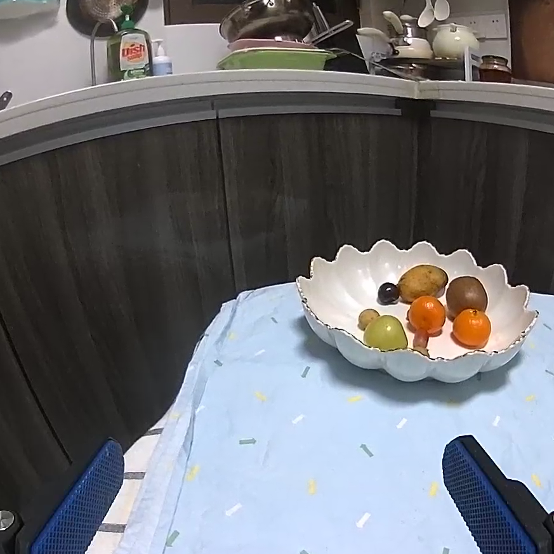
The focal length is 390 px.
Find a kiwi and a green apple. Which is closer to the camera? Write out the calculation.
Kiwi: at (466, 293), depth: about 44.8 cm
Green apple: at (385, 333), depth: about 39.4 cm
Depths: 39.4 < 44.8
Answer: green apple
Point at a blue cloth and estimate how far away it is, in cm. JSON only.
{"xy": [351, 530], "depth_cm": 24.8}
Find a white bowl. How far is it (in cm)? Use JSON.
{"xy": [339, 290], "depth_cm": 51.7}
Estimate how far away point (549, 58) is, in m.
0.722
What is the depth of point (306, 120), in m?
0.600
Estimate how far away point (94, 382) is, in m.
0.609
